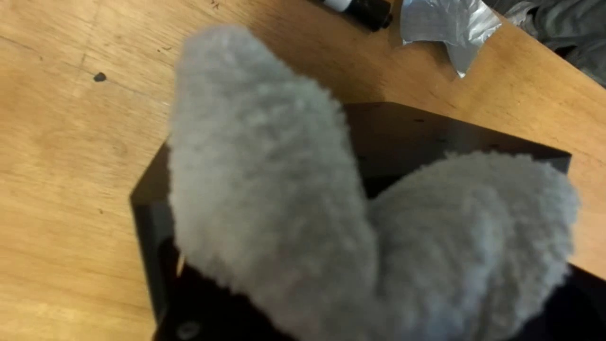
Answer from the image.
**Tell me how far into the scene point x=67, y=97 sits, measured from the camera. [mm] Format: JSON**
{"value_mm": 192}

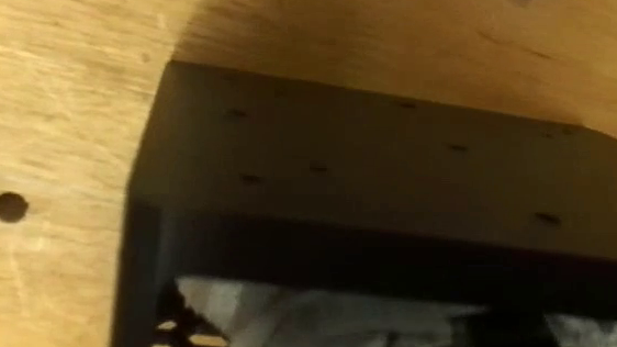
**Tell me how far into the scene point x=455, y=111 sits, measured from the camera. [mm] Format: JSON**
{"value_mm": 241}

